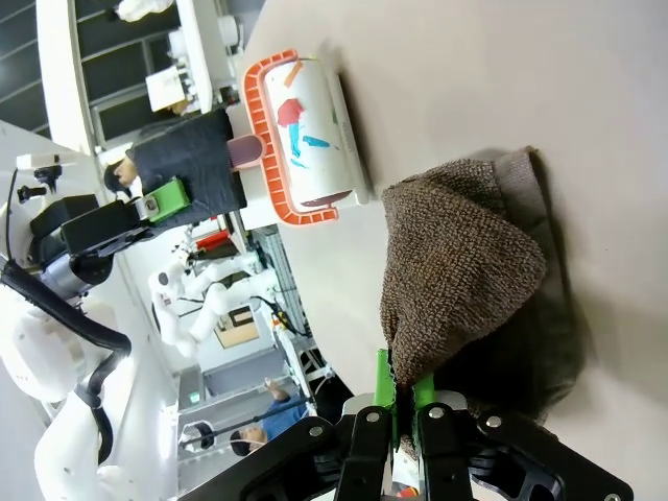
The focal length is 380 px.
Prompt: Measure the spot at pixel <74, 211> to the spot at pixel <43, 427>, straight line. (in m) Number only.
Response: 2.72

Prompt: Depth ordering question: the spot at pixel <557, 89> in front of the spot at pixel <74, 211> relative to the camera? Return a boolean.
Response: True

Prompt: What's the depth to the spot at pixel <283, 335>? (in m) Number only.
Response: 2.39

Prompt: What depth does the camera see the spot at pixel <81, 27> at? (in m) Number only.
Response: 4.12

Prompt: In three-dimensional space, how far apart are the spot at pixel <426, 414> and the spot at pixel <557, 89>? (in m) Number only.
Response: 0.12

